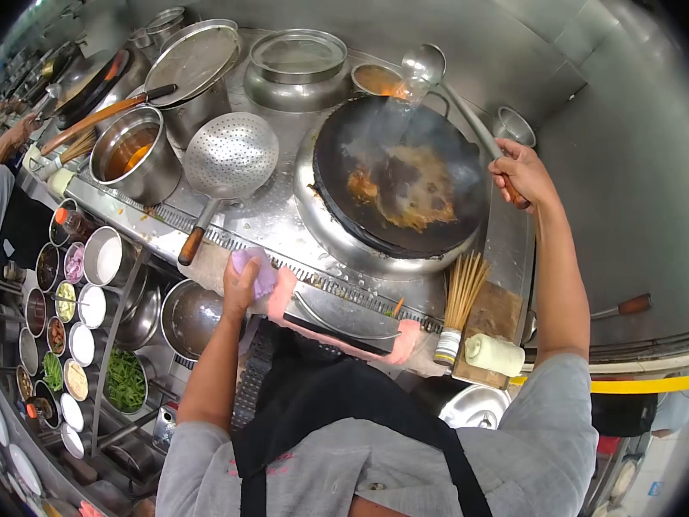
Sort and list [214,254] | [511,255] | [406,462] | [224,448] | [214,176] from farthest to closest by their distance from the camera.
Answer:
[511,255] → [214,176] → [214,254] → [224,448] → [406,462]

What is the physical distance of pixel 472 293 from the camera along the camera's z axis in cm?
61.1

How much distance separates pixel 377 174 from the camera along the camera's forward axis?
0.654 metres

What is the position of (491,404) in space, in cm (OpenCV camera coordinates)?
(49.0, 47.8, 67.7)

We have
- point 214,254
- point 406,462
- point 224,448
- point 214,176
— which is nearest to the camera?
point 406,462

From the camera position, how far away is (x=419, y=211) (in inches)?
25.53

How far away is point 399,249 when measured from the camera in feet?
1.772

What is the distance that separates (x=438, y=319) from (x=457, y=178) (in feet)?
1.275

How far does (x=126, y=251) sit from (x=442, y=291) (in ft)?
2.867

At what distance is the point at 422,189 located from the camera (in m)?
0.674

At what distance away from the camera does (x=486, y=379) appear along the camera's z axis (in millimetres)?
571

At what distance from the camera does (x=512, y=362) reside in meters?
0.543

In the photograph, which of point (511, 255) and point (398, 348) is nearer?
point (398, 348)

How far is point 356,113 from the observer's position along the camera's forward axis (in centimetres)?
60.3

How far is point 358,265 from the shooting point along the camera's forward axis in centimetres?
65.5

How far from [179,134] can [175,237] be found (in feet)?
1.104

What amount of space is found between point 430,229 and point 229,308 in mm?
486

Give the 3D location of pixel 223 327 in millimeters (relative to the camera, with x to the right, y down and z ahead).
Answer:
(-221, 126, 437)

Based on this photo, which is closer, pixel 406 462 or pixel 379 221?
pixel 406 462

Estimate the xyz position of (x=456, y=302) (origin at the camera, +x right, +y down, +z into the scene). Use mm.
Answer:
(277, 107, 609)

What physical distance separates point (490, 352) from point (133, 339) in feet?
3.697

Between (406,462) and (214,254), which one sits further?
(214,254)

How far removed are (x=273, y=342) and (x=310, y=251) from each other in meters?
0.805
